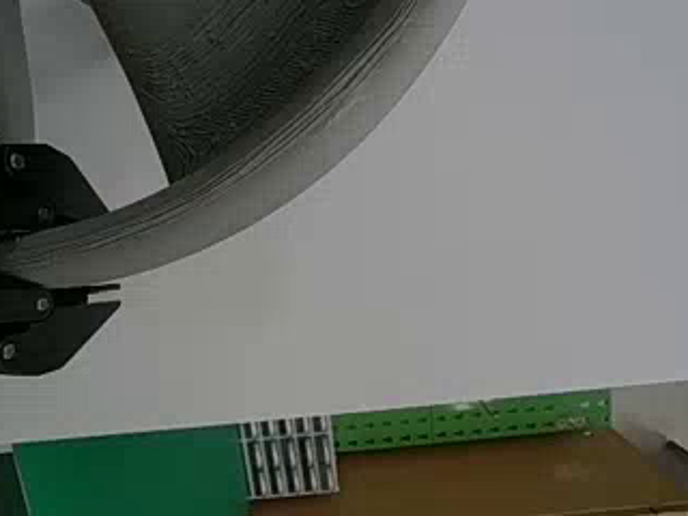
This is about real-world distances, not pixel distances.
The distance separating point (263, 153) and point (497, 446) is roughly 139.4 centimeters.
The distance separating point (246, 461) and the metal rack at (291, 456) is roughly 11.3 centimeters.
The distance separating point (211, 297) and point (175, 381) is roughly 6.9 centimeters.
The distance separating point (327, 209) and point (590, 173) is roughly 17.1 centimeters.
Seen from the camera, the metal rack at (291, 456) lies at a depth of 112.7 centimeters.
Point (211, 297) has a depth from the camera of 31.5 centimeters.
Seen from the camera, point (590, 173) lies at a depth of 31.2 centimeters.
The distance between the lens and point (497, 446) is 130.5 centimeters.
